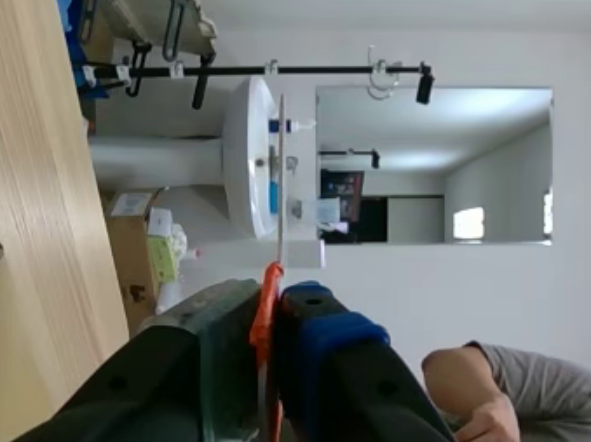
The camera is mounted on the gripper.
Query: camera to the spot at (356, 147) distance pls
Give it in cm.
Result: It's roughly 293.7 cm from the lens.
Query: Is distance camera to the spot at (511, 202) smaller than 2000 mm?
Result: no
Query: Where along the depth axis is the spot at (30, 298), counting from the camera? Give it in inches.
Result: That's 17.3 in.
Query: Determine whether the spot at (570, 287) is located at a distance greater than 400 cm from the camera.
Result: no
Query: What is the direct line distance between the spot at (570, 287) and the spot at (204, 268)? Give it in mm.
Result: 1419 mm or so.
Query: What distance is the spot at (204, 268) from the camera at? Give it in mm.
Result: Looks like 2390 mm.
